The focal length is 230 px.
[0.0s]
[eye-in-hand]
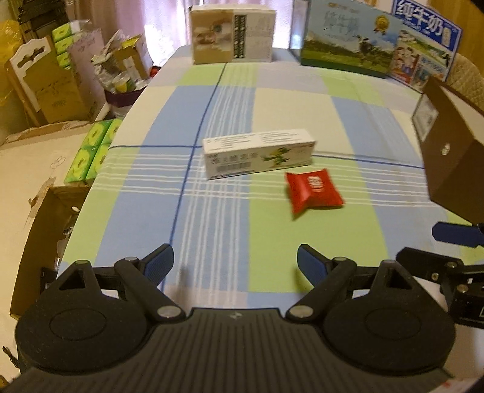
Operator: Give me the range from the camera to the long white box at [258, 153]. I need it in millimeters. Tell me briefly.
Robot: The camera is 238 mm from the long white box at [258, 153].
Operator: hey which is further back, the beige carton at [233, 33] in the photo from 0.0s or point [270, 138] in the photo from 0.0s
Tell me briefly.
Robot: It's the beige carton at [233, 33] in the photo from 0.0s.
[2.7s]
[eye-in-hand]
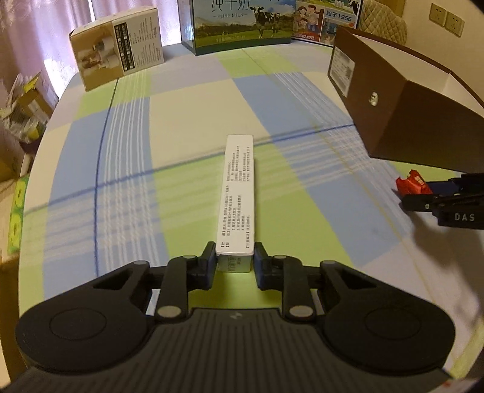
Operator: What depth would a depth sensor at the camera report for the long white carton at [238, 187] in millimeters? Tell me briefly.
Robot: It's about 174 mm away.
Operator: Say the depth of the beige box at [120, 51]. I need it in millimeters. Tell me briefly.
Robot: It's 341 mm away.
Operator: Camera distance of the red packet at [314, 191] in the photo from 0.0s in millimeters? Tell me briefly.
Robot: Approximately 216 mm.
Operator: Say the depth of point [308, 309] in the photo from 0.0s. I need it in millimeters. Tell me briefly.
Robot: Somewhere near 61 mm.
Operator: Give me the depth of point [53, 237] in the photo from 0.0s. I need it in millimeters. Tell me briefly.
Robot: About 417 mm from the camera.
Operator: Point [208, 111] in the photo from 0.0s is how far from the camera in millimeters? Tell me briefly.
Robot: Roughly 332 mm from the viewpoint.
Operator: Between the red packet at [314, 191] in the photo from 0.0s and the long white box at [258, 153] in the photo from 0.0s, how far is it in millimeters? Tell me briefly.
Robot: Roughly 71 mm in a straight line.
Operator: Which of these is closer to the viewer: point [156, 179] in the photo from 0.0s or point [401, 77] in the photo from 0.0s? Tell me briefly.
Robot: Going with point [156, 179] in the photo from 0.0s.
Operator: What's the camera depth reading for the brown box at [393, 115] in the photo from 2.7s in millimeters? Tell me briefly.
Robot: 201 mm or so.
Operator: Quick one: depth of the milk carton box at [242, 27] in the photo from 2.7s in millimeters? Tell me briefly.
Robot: Around 423 mm.
